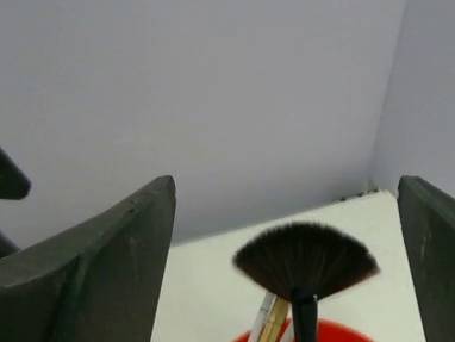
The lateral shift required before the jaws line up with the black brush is 0.4 inches right.
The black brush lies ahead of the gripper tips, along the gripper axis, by 1.6 inches.
